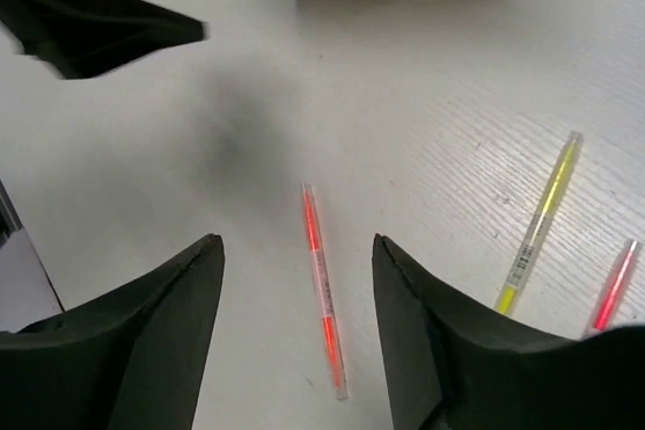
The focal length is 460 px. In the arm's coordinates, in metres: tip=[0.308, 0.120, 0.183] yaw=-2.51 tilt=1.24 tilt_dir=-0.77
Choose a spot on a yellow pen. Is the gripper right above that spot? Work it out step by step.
Yellow pen: pixel (541, 223)
Spot straight below the gripper: (422, 293)
Gap right in the picture ≈ 0.074 m
Gap up in the picture ≈ 0.037 m
Picture right, in the arm's axes = (cos(yaw), sin(yaw)) = (cos(-2.51), sin(-2.51)) = (-0.807, -0.590)
Picture up, in the arm's axes = (-sin(yaw), cos(yaw)) = (0.590, -0.807)
Move = gap right × picture right + gap up × picture up = 0.074 × (-0.807, -0.590) + 0.037 × (0.590, -0.807) = (-0.038, -0.074) m
Target = tip + move = (0.308, 0.120) + (-0.038, -0.074) = (0.270, 0.046) m
Length of the move = √((-0.038)² + (-0.074)²) = 0.083 m
Lined up (within 0.02 m)? 0.083 ≥ 0.02, so no
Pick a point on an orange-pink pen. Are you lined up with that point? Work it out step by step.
Orange-pink pen: pixel (309, 205)
Spot straight below the gripper: (422, 293)
Gap right in the picture ≈ -0.081 m
Gap up in the picture ≈ 0.068 m
Picture right, in the arm's axes = (cos(yaw), sin(yaw)) = (cos(-2.51), sin(-2.51)) = (-0.807, -0.590)
Picture up, in the arm's axes = (-sin(yaw), cos(yaw)) = (0.590, -0.807)
Move = gap right × picture right + gap up × picture up = -0.081 × (-0.807, -0.590) + 0.068 × (0.590, -0.807) = (0.105, -0.007) m
Target = tip + move = (0.308, 0.120) + (0.105, -0.007) = (0.413, 0.113) m
Length of the move = √(0.105² + (-0.007)²) = 0.105 m
Lined up (within 0.02 m)? 0.105 ≥ 0.02, so no
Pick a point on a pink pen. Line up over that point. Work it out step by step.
Pink pen: pixel (623, 269)
Spot straight below the gripper: (422, 293)
Gap right in the picture ≈ 0.112 m
Gap up in the picture ≈ 0.007 m
Picture right, in the arm's axes = (cos(yaw), sin(yaw)) = (cos(-2.51), sin(-2.51)) = (-0.807, -0.590)
Picture up, in the arm's axes = (-sin(yaw), cos(yaw)) = (0.590, -0.807)
Move = gap right × picture right + gap up × picture up = 0.112 × (-0.807, -0.590) + 0.007 × (0.590, -0.807) = (-0.086, -0.072) m
Target = tip + move = (0.308, 0.120) + (-0.086, -0.072) = (0.222, 0.048) m
Length of the move = √((-0.086)² + (-0.072)²) = 0.112 m
Already lined up (within 0.02 m)? 0.112 ≥ 0.02, so no
